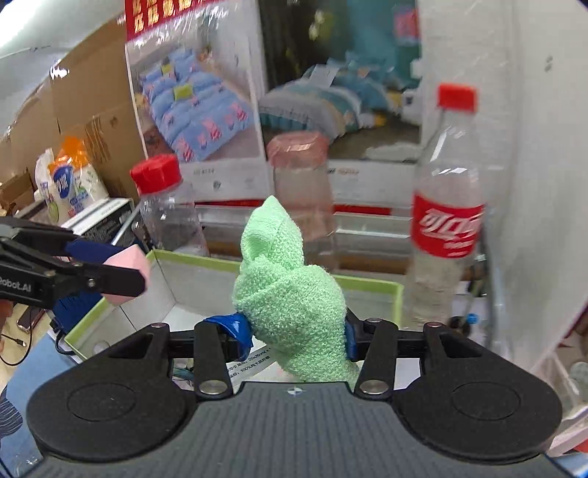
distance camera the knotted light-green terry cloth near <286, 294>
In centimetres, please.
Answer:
~10.6 centimetres
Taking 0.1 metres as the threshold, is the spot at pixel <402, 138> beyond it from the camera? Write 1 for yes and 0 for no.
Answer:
1
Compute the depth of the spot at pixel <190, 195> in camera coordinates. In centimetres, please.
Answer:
~30.0 centimetres
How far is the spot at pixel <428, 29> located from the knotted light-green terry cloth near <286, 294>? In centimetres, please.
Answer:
~30.2 centimetres
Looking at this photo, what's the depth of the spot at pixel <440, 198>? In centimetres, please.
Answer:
~17.3 centimetres
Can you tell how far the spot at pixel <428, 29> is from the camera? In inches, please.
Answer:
~8.0 inches
